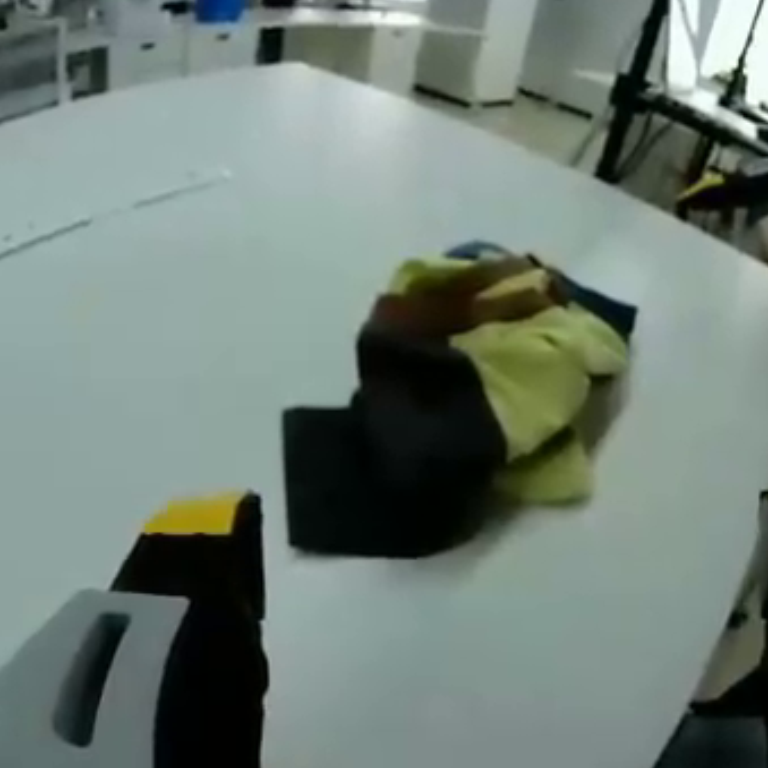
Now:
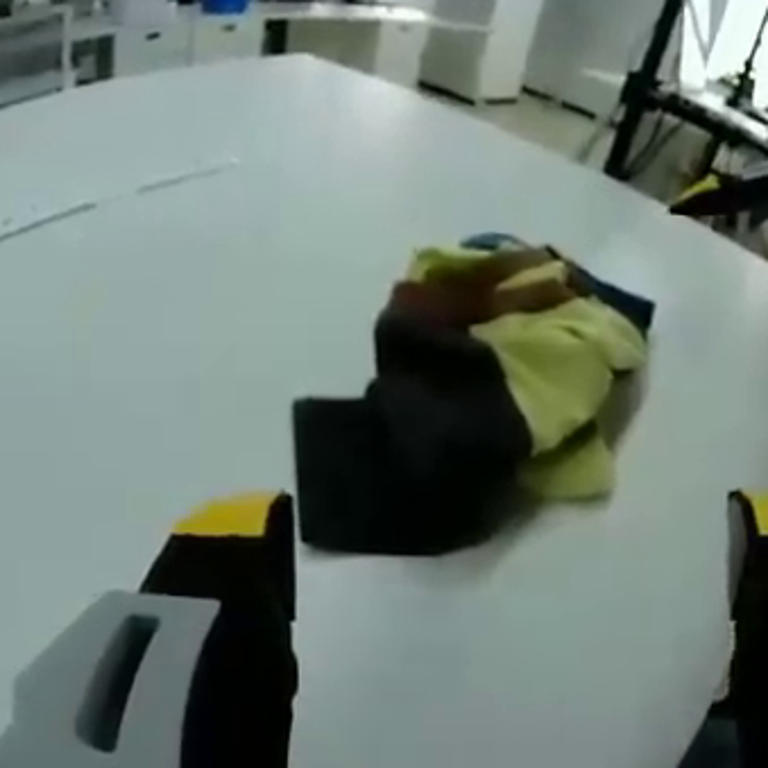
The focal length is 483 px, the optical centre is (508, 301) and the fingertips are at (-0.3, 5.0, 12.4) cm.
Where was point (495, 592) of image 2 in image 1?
[476, 593]
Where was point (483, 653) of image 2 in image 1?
[464, 652]
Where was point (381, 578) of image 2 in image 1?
[366, 580]
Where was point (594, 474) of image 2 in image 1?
[572, 478]
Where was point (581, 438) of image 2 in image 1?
[557, 443]
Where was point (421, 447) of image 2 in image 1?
[405, 454]
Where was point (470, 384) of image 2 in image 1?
[449, 392]
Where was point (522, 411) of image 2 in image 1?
[498, 418]
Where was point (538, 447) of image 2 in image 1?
[513, 453]
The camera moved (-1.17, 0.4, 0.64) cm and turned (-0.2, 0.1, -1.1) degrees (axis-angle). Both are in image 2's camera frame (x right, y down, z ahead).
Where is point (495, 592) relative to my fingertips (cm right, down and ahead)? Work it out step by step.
Same point in image 1: (476, 593)
Lens distortion: too large to triangulate
Depth ≈ 17.9 cm
Right of the camera ≈ -0.6 cm
Down from the camera ≈ 12.4 cm
From the fingertips = (right, down, depth) - fingertips = (-0.6, 12.4, 17.9) - (-0.3, 5.0, 12.4) = (-0.3, 7.4, 5.5) cm
Between the fingers? no
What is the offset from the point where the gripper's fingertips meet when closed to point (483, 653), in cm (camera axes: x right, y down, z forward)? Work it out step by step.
Same point in image 1: (464, 652)
Lens distortion: too large to triangulate
Depth ≈ 15.6 cm
Right of the camera ≈ -1.0 cm
Down from the camera ≈ 14.2 cm
From the fingertips = (right, down, depth) - fingertips = (-1.0, 14.2, 15.6) - (-0.3, 5.0, 12.4) = (-0.7, 9.2, 3.2) cm
Between the fingers? no
